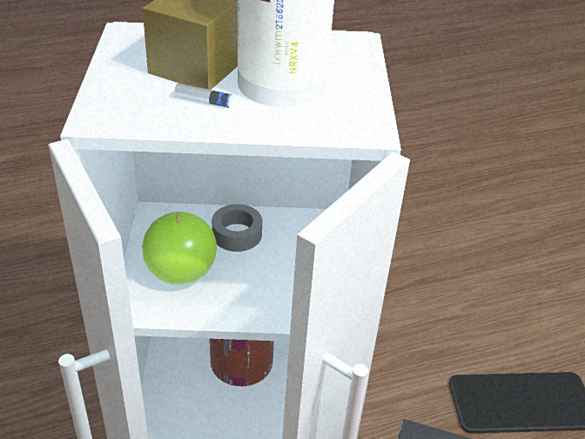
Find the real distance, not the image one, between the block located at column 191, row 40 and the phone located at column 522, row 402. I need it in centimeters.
57.6 cm
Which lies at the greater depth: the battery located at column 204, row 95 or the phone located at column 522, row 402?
The phone
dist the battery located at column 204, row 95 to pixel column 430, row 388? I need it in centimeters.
49.6 cm
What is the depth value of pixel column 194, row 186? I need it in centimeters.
77.4 cm
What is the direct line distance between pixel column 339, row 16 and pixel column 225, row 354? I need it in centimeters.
99.8 cm
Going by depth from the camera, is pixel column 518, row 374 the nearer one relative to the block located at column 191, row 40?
No
